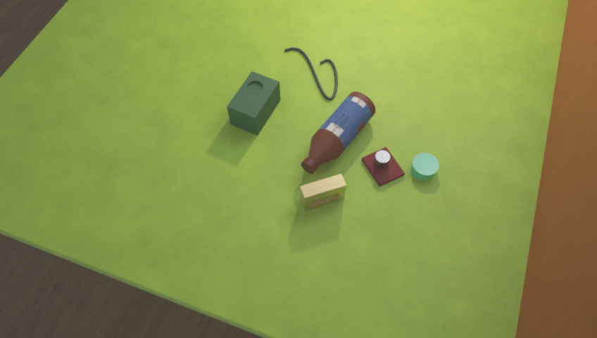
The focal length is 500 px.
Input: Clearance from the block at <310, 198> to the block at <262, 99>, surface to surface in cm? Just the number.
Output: 17.1
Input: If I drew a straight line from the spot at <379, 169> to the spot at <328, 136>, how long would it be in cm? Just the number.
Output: 12.1
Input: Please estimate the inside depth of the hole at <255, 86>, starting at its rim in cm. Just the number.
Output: 0.5
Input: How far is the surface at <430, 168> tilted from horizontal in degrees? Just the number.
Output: 0
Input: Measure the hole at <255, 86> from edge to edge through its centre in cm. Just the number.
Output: 3.2
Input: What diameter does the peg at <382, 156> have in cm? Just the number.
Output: 2.8
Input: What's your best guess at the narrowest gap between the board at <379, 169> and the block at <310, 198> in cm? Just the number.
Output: 6.9
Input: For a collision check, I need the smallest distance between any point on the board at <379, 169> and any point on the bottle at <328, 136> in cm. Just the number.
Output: 3.5
